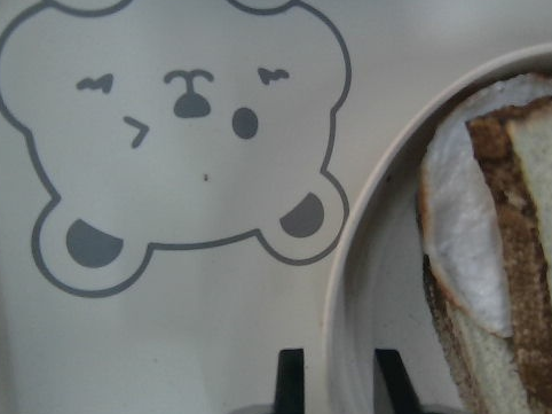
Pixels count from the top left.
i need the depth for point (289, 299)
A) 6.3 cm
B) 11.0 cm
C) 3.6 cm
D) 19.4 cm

D

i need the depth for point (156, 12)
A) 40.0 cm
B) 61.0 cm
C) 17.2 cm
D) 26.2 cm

C

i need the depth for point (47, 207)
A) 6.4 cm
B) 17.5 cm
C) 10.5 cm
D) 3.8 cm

B

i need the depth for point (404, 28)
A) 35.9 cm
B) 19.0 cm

B

